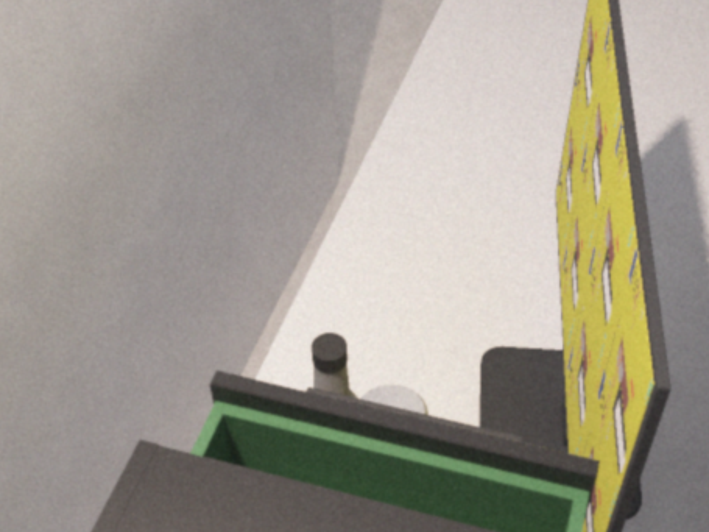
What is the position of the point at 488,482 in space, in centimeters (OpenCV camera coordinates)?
(8.0, 13.0, 61.7)

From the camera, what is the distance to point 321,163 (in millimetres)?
2512

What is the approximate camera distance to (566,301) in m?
1.089

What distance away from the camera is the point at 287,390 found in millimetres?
640

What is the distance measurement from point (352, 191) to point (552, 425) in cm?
45.6

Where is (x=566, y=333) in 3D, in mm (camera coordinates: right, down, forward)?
(219, 70, 1073)

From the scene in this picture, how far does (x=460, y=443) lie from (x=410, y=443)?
3.2 centimetres

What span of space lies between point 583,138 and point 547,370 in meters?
0.290

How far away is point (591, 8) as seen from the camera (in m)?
1.042

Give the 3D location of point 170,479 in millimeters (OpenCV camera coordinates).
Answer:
(-104, 121, 581)

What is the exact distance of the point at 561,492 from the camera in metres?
0.607

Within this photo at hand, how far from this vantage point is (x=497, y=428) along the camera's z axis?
3.724ft

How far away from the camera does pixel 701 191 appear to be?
4.626 feet

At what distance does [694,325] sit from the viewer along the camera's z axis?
49.04 inches

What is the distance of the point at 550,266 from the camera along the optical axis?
131.8 cm
